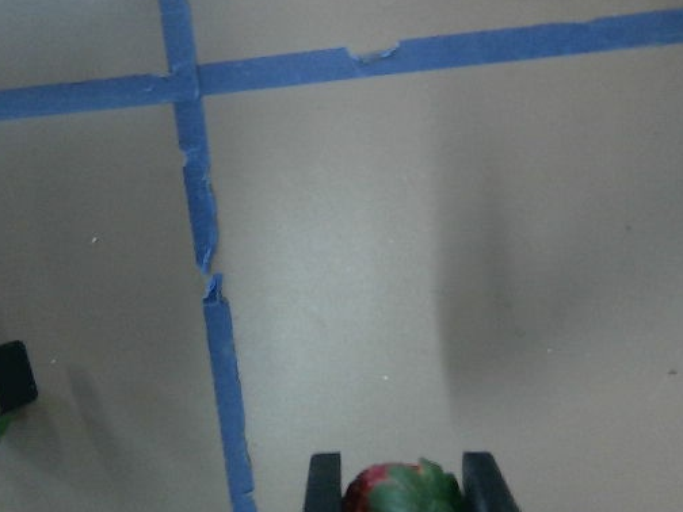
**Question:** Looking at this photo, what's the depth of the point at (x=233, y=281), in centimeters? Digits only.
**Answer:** 21.8

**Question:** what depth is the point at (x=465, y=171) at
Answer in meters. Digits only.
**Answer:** 0.201

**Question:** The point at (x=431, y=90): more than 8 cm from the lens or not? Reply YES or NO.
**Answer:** YES

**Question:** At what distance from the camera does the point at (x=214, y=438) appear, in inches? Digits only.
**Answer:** 9.1

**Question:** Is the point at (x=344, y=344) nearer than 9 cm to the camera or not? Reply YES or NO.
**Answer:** NO

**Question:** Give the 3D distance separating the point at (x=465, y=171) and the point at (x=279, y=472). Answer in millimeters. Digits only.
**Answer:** 126

